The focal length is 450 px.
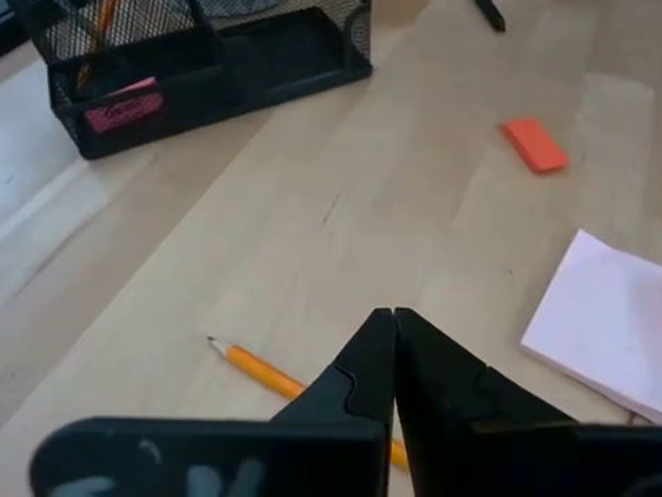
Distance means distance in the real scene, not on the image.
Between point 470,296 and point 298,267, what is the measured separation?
0.286 feet

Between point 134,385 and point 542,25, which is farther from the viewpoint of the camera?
point 542,25

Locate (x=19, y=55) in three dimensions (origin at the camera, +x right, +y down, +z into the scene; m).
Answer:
(-0.250, -0.155, 0.363)

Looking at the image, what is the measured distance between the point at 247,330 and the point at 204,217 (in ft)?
0.255

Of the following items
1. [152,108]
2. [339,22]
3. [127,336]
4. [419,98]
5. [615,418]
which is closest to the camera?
[615,418]

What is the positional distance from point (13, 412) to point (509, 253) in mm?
241

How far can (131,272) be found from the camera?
23.2 centimetres

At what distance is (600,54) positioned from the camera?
33.6cm

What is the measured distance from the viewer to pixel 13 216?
0.849ft

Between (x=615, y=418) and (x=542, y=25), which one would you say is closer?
(x=615, y=418)

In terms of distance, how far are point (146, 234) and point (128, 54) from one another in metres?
0.135

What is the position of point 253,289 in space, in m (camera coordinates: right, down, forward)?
(-0.039, 0.020, 0.223)

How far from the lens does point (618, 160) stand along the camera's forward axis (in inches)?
10.53

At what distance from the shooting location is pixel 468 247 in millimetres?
233

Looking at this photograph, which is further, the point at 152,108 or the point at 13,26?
the point at 13,26

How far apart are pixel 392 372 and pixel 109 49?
30.8 cm

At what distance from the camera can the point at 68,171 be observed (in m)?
0.280

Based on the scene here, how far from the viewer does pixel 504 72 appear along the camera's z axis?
0.327 metres

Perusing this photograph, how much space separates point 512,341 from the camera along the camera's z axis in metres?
0.201

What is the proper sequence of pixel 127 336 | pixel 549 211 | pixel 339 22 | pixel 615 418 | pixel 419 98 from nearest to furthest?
pixel 615 418
pixel 127 336
pixel 549 211
pixel 419 98
pixel 339 22

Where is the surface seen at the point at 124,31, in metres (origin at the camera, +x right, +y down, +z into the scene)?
(-0.138, -0.145, 0.301)

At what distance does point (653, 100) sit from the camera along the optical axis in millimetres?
301

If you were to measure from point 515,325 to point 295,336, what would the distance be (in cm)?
10.2
